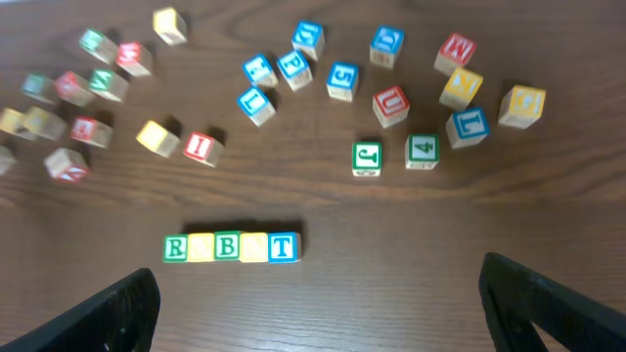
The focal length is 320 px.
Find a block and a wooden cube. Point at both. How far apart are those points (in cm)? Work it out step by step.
Block: at (524, 99), depth: about 32.0 cm
Wooden cube: at (464, 83), depth: about 33.5 cm
Difference across the image: about 5.9 cm
Depth difference = 33.5 - 32.0 = 1.5 cm
Straight-line distance = sqrt(difference across the image^2 + depth difference^2) = sqrt(5.9^2 + 1.5^2) = 6.1 cm
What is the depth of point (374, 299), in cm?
33.2
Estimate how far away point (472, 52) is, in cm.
34.2
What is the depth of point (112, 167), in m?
0.42
